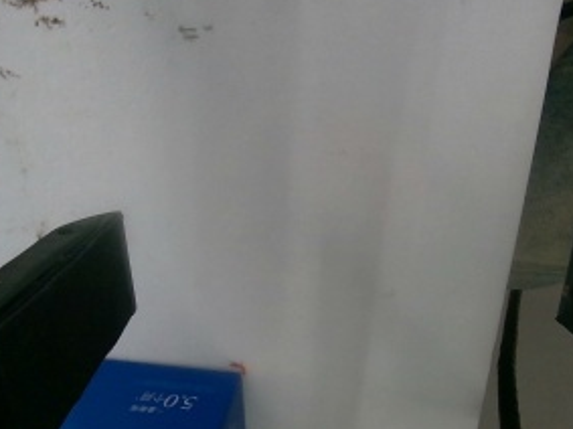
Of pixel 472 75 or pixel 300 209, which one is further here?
pixel 300 209

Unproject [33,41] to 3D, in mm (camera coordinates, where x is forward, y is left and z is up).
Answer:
(214, 121, 83)

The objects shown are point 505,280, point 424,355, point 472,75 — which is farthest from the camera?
point 424,355

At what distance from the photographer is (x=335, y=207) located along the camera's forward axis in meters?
0.219

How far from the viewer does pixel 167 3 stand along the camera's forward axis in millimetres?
198

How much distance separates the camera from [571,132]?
1.019ft

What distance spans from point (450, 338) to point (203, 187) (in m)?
0.154

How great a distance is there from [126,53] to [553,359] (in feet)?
3.473

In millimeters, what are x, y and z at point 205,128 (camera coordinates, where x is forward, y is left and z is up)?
(215, 39, 42)

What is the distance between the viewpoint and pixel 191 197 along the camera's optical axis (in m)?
0.229

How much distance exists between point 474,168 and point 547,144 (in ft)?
0.511

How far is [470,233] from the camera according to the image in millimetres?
212

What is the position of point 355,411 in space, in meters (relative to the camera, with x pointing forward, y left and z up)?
(0.260, -0.041, -0.118)

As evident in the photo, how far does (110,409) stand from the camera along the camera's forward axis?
0.240 m

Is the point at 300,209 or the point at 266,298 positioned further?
the point at 266,298

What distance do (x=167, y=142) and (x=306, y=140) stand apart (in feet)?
0.229

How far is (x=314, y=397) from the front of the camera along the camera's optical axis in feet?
0.857

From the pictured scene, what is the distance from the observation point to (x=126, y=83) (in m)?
0.214

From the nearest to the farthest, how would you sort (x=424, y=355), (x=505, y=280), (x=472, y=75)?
(x=472, y=75) < (x=505, y=280) < (x=424, y=355)

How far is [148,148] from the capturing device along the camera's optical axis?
224 millimetres

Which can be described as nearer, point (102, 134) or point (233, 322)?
point (102, 134)

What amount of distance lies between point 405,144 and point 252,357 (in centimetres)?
14.9

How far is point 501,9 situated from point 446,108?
0.045 meters
